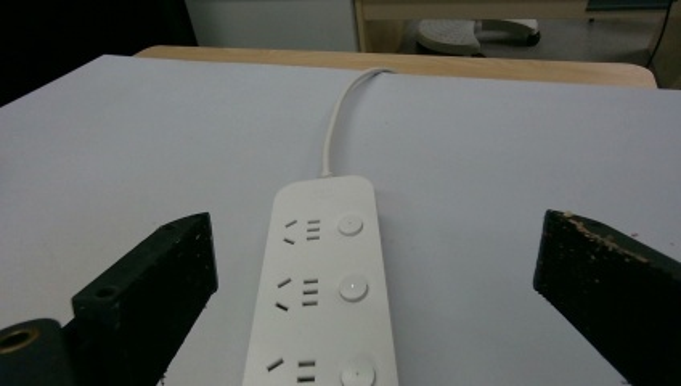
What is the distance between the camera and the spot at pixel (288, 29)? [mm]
approx. 1434 mm
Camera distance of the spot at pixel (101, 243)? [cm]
approx. 26.9 cm
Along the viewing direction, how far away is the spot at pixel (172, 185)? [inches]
approx. 12.2 in
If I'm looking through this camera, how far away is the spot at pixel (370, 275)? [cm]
approx. 18.1 cm
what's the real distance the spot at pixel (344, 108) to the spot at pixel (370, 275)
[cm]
approx. 22.4 cm
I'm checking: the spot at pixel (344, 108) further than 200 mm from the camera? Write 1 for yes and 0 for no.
1
